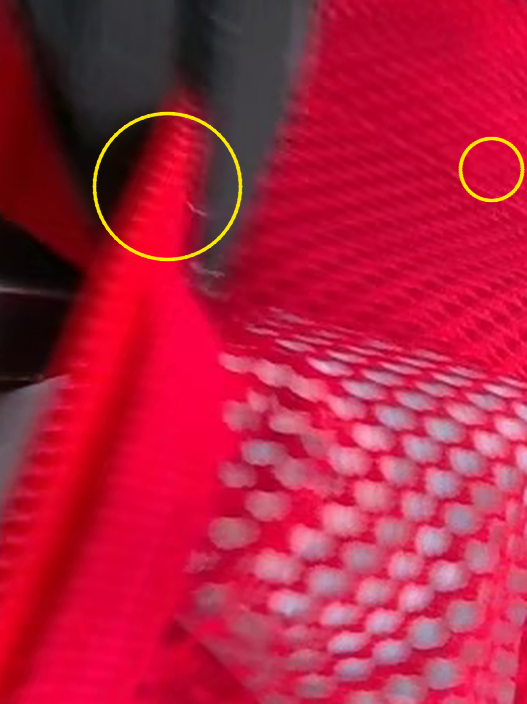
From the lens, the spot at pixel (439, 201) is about 0.123 m away.
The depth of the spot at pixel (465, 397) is 0.085 m.
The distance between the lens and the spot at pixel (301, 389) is 0.073 m.
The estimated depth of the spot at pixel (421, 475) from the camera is 0.076 m.
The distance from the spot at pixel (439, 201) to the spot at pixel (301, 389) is 0.061 m.
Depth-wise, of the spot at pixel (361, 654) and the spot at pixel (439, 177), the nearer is the spot at pixel (361, 654).
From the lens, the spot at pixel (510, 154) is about 0.136 m away.
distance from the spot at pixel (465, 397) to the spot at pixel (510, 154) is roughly 0.066 m
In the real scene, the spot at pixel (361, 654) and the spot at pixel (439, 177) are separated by 0.077 m, point to point.
